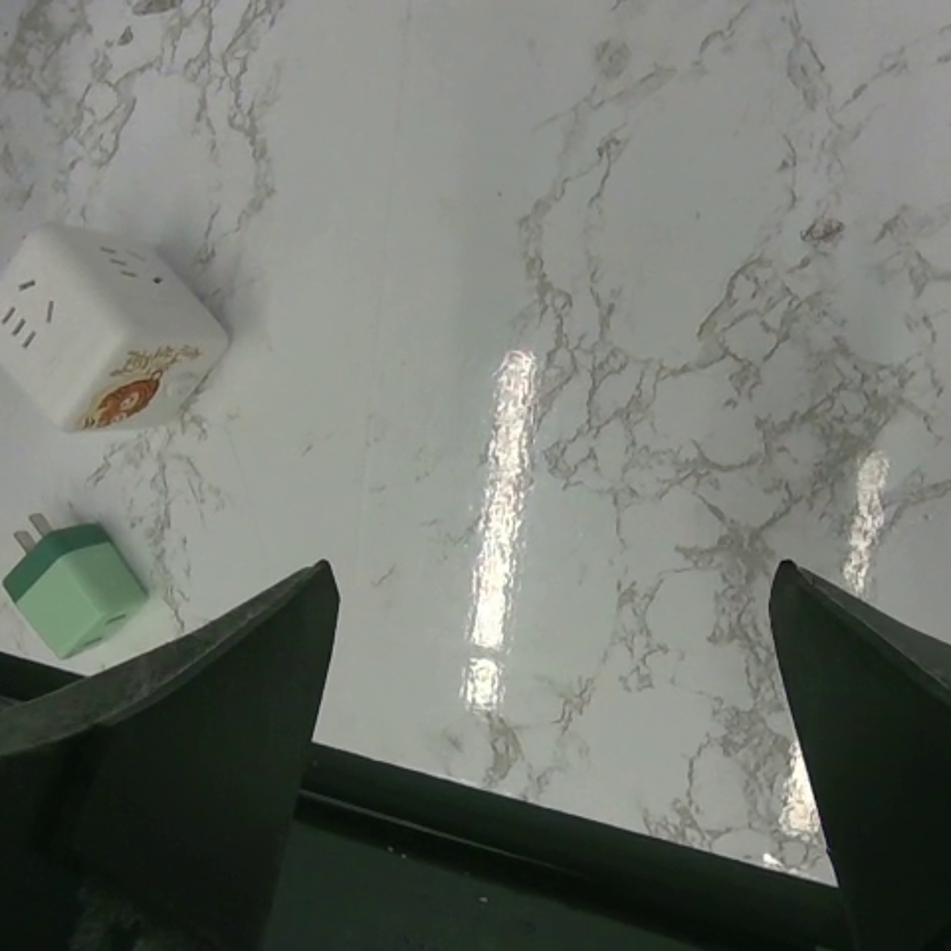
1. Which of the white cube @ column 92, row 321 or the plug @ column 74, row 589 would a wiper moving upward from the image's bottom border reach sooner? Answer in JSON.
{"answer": "the plug"}
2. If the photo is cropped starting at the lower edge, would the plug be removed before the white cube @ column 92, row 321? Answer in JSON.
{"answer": "yes"}
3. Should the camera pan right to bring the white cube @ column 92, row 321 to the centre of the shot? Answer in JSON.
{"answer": "no"}
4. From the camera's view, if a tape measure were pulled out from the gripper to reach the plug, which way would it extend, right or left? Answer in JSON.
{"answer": "left"}
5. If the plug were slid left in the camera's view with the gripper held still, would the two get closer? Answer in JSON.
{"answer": "no"}
